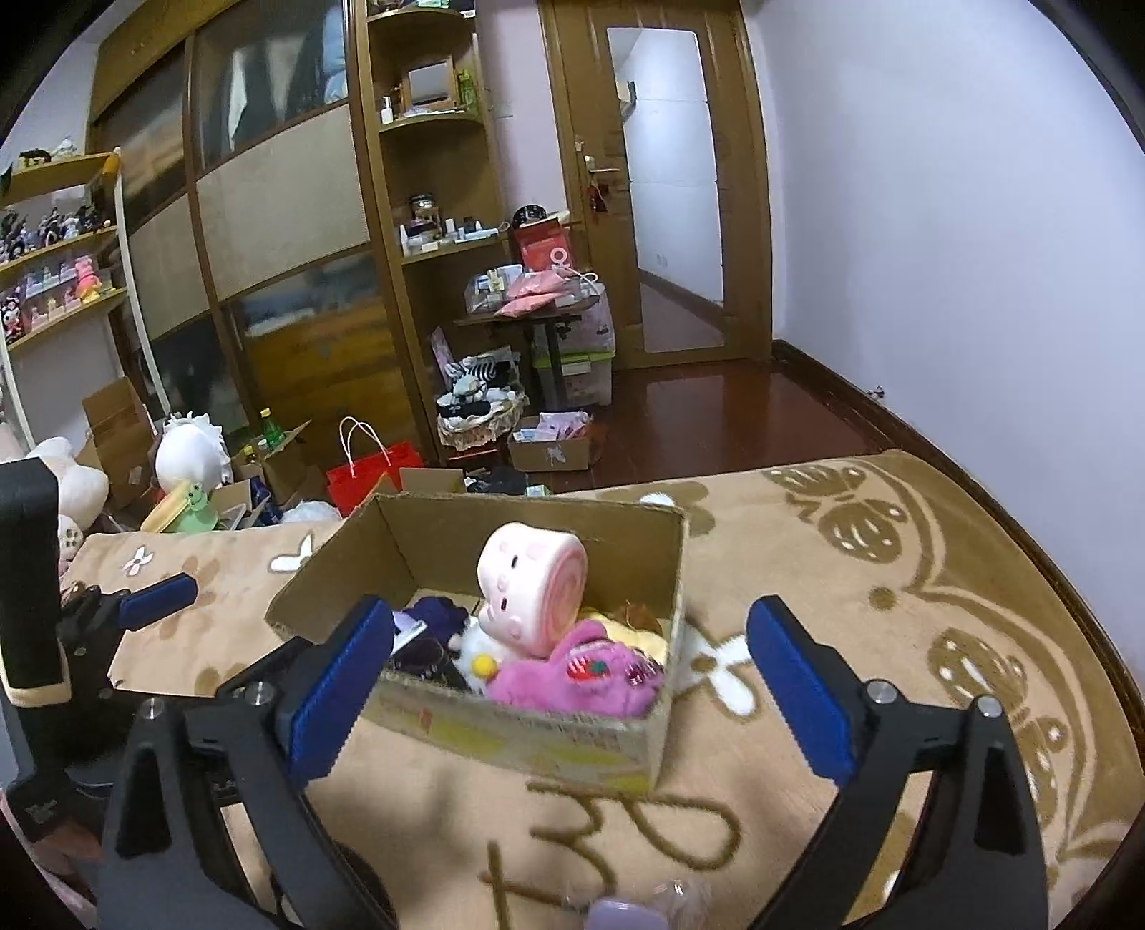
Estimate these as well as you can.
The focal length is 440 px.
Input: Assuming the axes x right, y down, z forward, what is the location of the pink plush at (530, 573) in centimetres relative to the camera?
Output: (-2.3, 5.5, 24.4)
